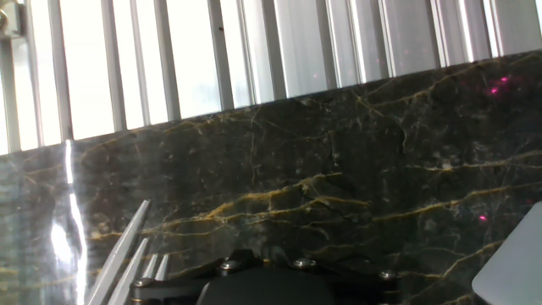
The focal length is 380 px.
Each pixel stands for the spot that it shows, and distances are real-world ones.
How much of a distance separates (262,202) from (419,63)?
153mm

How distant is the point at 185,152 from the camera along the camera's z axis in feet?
0.909

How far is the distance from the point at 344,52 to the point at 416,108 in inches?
2.62

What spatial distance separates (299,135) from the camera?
277 mm

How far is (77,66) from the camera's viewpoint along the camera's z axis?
0.284 m

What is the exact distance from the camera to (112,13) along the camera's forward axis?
0.939ft

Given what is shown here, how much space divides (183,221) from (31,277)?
0.115 metres

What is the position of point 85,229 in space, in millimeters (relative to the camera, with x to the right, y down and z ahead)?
(-134, 57, 274)

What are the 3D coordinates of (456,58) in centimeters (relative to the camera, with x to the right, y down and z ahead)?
(13.3, -6.5, 28.0)

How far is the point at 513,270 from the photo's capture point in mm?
251

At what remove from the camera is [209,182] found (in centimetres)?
27.5

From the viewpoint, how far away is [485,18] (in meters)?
0.282

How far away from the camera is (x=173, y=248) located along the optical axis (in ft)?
0.894

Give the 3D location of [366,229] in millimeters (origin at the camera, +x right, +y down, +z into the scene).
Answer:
(66, 57, 272)

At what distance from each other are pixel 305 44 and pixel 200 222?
15.0 centimetres

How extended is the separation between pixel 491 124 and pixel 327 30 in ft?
0.447

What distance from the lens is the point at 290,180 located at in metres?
0.275

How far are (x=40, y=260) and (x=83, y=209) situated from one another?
47 millimetres
